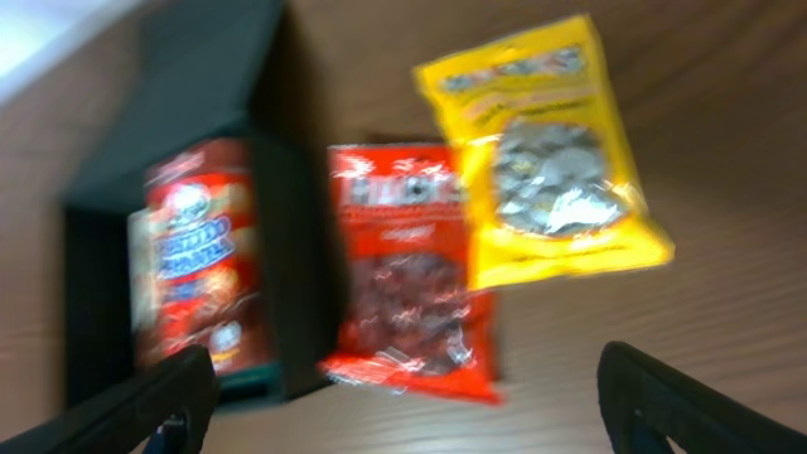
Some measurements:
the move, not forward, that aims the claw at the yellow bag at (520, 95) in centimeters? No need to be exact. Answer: 7 to the right, 4 up
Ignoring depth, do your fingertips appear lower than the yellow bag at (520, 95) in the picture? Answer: yes
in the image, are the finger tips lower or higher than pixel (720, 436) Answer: higher
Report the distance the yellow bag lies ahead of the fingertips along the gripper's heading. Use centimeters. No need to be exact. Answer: 19
